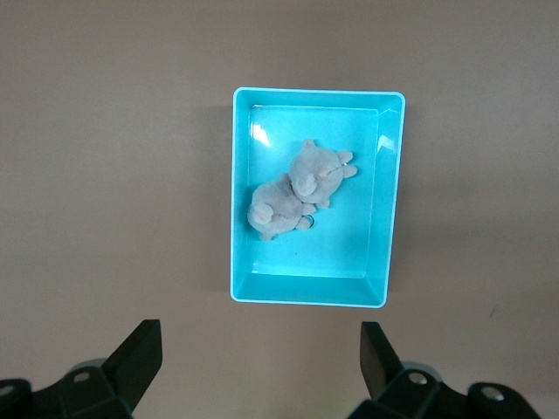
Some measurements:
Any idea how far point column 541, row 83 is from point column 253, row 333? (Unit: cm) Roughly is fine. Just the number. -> 66
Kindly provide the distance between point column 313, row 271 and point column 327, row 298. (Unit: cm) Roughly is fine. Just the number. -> 9
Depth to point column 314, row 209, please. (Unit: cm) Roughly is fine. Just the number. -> 58
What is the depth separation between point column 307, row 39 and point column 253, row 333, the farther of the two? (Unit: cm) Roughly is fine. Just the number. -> 9
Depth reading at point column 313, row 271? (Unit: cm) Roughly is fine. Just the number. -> 62
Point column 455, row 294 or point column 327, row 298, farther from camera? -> point column 455, row 294
